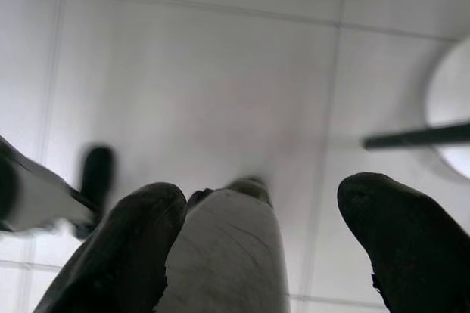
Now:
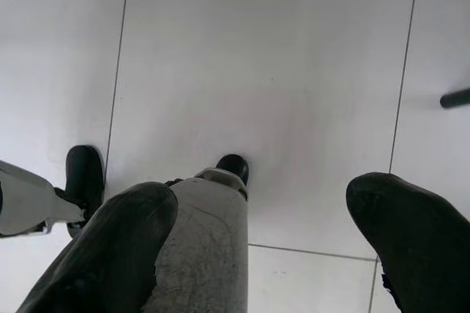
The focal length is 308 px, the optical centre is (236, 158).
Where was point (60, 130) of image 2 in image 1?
out of view
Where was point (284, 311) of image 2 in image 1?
out of view
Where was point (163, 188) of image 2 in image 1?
on the gripper
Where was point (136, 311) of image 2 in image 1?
on the gripper
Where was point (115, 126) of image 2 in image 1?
hidden
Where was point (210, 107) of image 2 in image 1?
[128, 160]
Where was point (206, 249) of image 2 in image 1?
on the gripper
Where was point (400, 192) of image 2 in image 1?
on the gripper
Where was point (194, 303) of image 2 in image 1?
on the gripper
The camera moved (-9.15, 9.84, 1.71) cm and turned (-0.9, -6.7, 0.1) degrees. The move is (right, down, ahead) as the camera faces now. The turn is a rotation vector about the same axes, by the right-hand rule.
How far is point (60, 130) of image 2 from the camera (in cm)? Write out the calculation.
Same point in image 1: out of view, so can't triangulate
Depth ≈ 63.9 cm
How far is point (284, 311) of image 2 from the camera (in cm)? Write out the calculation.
Same point in image 1: out of view, so can't triangulate
Depth ≈ 60.9 cm
